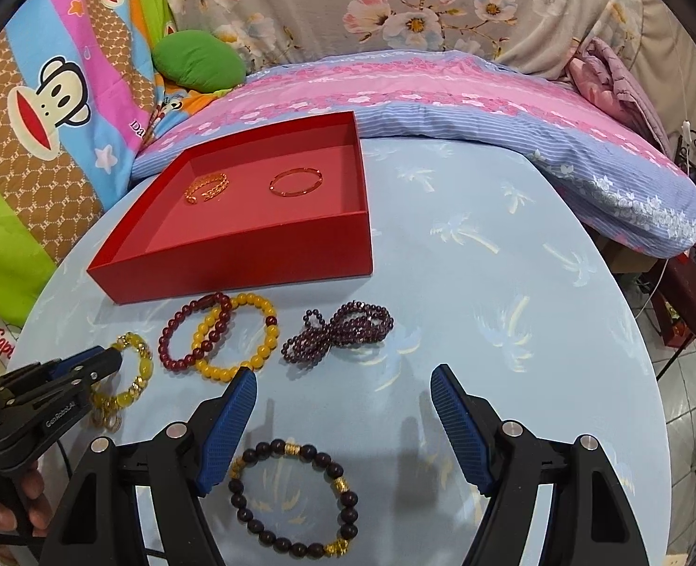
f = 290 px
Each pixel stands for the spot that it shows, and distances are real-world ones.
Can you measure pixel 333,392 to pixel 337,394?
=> 0.2 cm
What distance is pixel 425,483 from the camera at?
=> 10.7 cm
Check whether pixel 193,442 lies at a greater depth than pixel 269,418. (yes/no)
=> no
